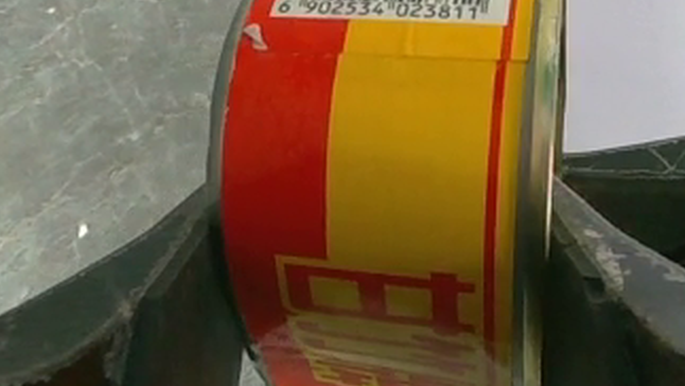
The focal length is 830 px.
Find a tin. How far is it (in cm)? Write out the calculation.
Location: (389, 98)
Opposite edges: (217, 215), (547, 226)
Span in pixels = sqrt((547 - 217)**2 + (226 - 215)**2) = 330 px
Real span ~ 4.2 cm
Distance from the camera = focal length * real span / span in pixels = 830 * 4.2 / 330 = 10.6 cm
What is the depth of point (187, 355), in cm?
7.9
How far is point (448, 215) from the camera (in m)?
0.10
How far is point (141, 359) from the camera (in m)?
0.07
